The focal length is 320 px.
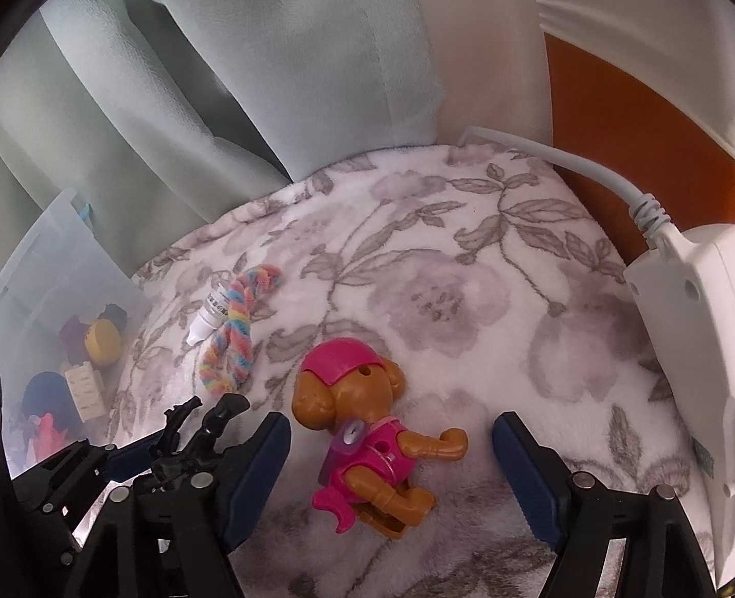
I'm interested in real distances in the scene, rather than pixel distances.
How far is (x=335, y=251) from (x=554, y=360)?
0.487ft

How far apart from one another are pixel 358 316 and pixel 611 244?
0.15 m

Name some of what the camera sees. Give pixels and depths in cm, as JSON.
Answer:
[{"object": "pup", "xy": [366, 436], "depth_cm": 9.4}]

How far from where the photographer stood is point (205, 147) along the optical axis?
0.20 m

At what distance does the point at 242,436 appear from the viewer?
0.467 ft

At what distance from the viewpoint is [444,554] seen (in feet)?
0.27

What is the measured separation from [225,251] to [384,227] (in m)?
0.16

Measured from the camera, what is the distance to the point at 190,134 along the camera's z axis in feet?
0.59

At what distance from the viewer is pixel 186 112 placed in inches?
6.56

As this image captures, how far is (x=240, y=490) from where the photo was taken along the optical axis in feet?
0.22

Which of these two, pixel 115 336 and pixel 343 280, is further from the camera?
pixel 115 336

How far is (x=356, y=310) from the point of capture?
6.59 inches

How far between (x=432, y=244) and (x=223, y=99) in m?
0.19

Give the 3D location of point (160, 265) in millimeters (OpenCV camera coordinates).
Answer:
(-261, -48, 336)

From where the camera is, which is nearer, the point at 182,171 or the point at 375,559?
the point at 375,559

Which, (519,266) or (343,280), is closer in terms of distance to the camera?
(519,266)

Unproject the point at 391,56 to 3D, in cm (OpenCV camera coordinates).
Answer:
(1.1, -13.5, 13.7)

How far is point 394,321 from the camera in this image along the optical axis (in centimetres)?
15.4
